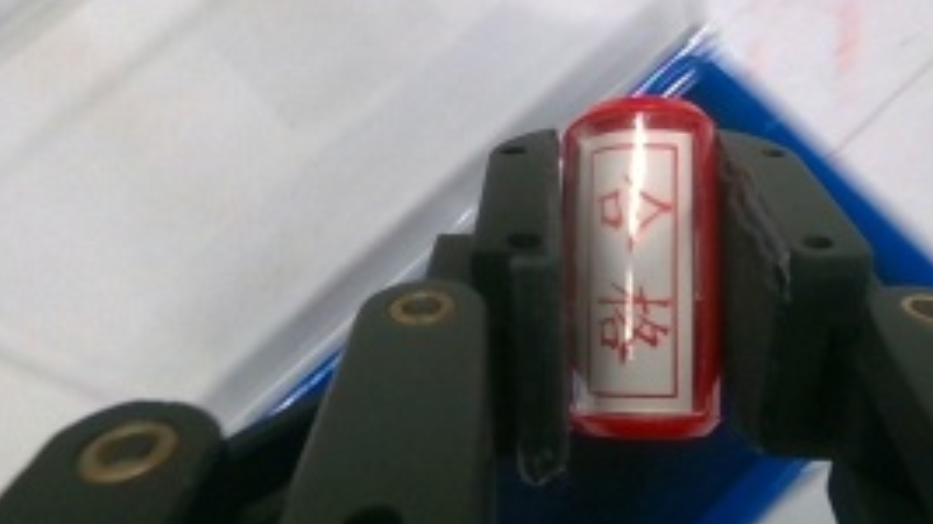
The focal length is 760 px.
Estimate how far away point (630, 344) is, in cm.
9.8
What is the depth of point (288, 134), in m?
0.182
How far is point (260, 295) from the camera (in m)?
0.174
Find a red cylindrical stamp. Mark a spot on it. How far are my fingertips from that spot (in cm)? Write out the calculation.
Where the fingertips would meet: pixel (617, 236), depth ≈ 10.8 cm
Red cylindrical stamp: pixel (641, 270), depth ≈ 9.8 cm
Ahead = object depth - fingertip depth = 9.8 - 10.8 = -1.0 cm
Right of the fingertips ≈ 0.3 cm
Down from the fingertips ≈ 0.5 cm
Straight-line distance = √(ahead² + right² + down²) = √((-1.0)² + 0.3² + 0.5²) = 1.2 cm
